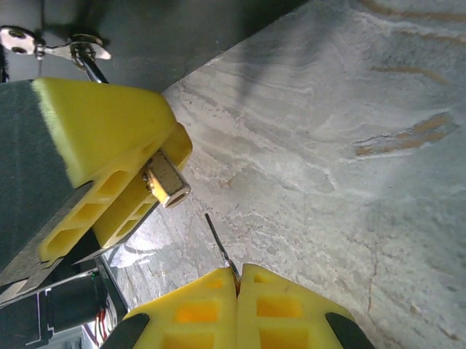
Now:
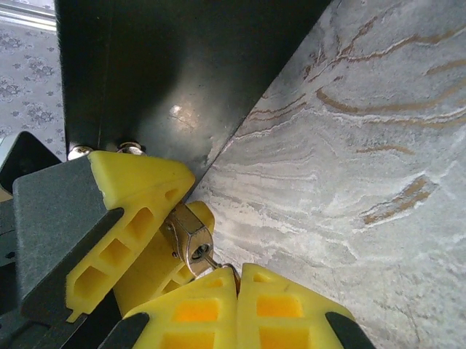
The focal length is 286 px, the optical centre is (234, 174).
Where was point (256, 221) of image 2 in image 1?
[230, 129]
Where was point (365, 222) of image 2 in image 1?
[357, 153]
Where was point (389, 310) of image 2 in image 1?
[355, 243]
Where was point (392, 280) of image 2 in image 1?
[368, 216]
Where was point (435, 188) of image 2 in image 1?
[454, 130]
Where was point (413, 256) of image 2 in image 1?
[399, 198]
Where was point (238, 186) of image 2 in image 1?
[216, 86]
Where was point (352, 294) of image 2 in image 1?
[320, 222]
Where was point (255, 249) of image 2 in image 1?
[224, 159]
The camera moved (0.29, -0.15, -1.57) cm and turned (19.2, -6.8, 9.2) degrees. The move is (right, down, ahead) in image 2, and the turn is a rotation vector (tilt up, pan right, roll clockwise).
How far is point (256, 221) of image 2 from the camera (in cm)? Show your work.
Match in image 1: (230, 129)
Lens distortion: small
With the camera's turn undone = (230, 129) rotated by (-19.2, 6.8, -9.2) degrees = (265, 224)
Shift in x = 265 − 256 = 9 px, too small to triangulate
Depth ≈ 14.4 cm
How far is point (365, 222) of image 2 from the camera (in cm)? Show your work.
Match in image 1: (357, 153)
Lens distortion: small
With the camera's turn undone = (357, 153) rotated by (-19.2, 6.8, -9.2) degrees = (405, 228)
Shift in x = 405 − 365 = 40 px
Pixels from centre = 405 − 234 = 171 px
Depth = (focal length × move right − pixels from centre × move ahead) / shift = (286 × 0.29 − 171 × (-1.57)) / 40 = (82.94 − (-268.47)) / 40 = 351.41 / 40 = 8.8 cm
